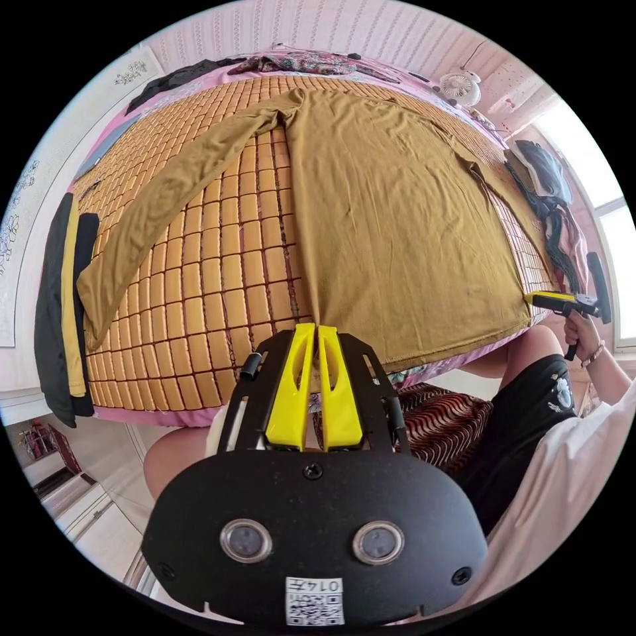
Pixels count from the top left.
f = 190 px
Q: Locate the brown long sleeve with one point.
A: (391,218)
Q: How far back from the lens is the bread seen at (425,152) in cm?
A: no bread in view
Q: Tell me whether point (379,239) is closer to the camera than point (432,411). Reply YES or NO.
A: YES
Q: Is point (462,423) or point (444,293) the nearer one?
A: point (444,293)
